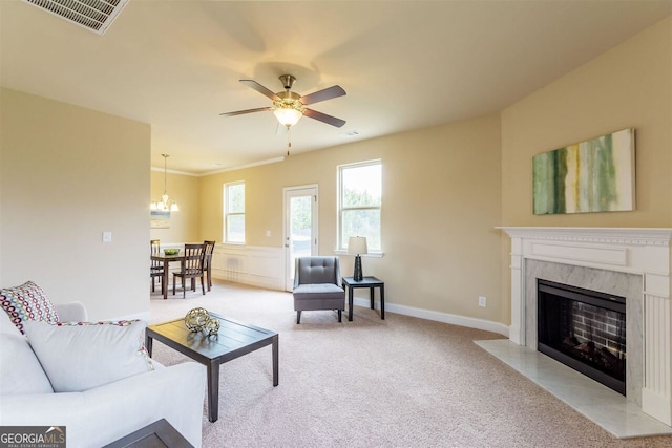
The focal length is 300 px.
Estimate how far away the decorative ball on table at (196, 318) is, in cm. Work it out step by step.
Endpoints: (196, 307), (196, 332)
Physical span ≈ 20.4 cm
Span in pixels = 332 - 307 = 25 px
Distance = focal length * physical span / span in pixels = 300 * 20.4 / 25 = 244.8 cm
